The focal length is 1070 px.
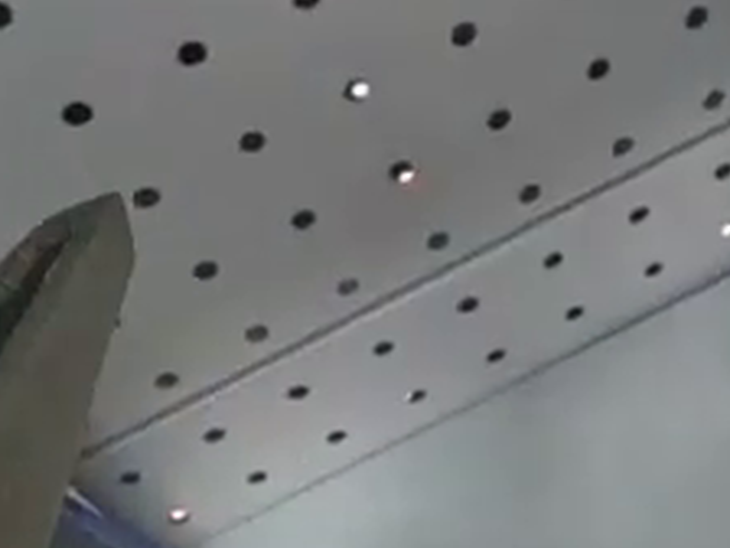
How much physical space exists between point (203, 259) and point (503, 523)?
0.347 ft

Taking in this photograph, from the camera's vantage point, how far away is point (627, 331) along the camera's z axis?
0.985 feet

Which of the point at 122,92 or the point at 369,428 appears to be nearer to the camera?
the point at 122,92

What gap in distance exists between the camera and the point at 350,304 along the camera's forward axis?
26.4 cm

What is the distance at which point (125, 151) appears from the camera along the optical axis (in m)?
0.218

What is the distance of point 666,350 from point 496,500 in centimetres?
6.3

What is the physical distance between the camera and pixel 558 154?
25.1cm

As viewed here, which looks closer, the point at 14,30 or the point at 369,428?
the point at 14,30

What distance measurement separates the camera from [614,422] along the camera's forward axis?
285 millimetres

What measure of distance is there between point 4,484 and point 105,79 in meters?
0.124

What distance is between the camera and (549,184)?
0.841 ft

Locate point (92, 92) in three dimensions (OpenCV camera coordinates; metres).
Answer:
(-0.050, -0.034, 0.207)

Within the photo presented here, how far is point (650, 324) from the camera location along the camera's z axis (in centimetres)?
29.8

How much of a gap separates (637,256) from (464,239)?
0.174 ft

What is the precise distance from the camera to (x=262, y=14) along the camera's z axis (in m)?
0.206

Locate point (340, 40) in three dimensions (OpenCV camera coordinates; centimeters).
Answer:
(-0.4, -4.6, 21.5)

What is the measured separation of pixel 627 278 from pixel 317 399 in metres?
0.089

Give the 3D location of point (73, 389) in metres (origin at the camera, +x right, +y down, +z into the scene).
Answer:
(-0.029, 0.012, 0.113)

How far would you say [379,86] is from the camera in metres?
0.225
